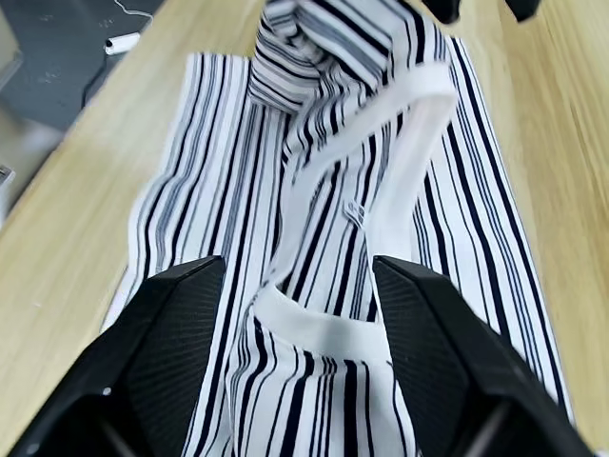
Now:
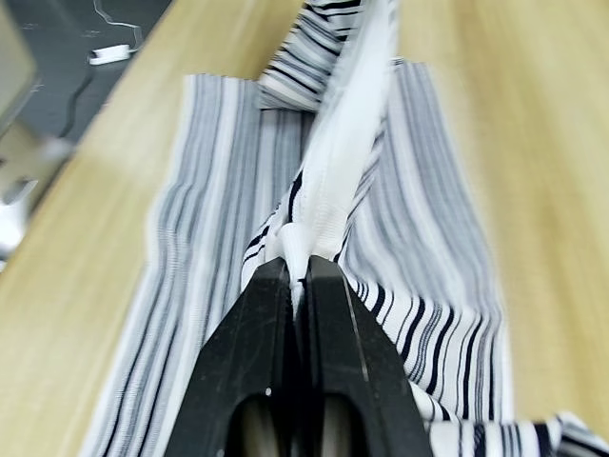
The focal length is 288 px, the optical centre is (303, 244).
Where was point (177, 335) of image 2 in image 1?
hidden
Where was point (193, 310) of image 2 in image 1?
hidden
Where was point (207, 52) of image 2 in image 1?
[210, 32]
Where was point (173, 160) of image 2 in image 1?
[165, 149]
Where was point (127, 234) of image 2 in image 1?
[109, 232]
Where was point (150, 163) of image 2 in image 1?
[140, 152]
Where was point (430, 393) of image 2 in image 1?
hidden
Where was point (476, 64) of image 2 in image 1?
[515, 39]
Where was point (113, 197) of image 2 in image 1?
[98, 190]
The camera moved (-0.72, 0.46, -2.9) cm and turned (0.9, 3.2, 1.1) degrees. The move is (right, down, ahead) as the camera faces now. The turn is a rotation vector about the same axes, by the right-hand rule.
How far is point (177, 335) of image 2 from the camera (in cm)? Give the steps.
Same point in image 1: hidden, so can't triangulate
Depth ≈ 16.9 cm
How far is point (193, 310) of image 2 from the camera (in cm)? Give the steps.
Same point in image 1: hidden, so can't triangulate
Depth ≈ 17.6 cm
